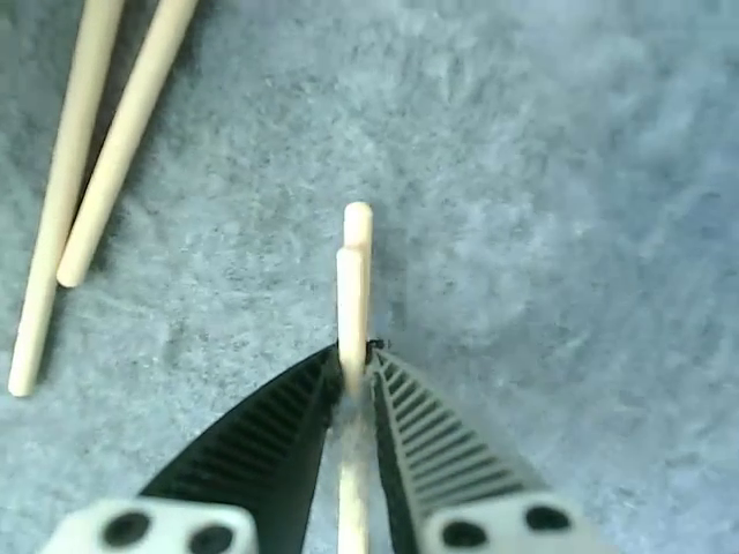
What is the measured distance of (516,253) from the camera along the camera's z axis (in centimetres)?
11.9

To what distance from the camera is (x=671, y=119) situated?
105 mm

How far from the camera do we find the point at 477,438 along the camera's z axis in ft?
0.311

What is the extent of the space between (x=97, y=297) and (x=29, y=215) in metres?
0.023

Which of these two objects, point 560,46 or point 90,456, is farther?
point 90,456

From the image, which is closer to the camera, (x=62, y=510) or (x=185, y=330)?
(x=185, y=330)

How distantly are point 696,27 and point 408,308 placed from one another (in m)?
0.081

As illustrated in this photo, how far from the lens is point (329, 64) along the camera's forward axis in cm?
10.1

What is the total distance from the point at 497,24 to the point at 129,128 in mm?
74

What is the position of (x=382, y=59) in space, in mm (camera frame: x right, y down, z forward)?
(3, -42, 101)

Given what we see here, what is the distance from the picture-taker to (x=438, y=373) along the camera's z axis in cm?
13.5

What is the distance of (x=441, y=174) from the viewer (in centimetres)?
11.1

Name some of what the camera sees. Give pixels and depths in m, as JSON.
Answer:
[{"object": "chopsticks", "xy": [352, 289], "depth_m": 0.116}]

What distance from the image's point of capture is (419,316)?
12.7 centimetres

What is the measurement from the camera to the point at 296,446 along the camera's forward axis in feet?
0.319

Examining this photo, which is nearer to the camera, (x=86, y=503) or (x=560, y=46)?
(x=560, y=46)

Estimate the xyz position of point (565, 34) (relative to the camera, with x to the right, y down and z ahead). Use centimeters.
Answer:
(3.7, -4.5, 9.8)

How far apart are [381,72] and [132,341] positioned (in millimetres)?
90
